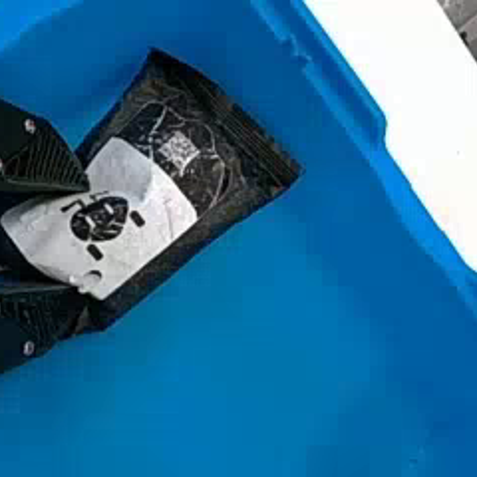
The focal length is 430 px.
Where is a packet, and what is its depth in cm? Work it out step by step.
Position in the image: (158, 179)
Edges: (33, 277), (236, 105)
Size in pixels = √((236 − 33)² + (277 − 105)²) = 266 px
True size ≈ 11.7 cm
Depth = focal length × true size / size in pixels = 430 × 11.7 / 266 = 18.9 cm
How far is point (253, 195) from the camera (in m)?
0.203
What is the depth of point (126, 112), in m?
0.187
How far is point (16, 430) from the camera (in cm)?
17.8
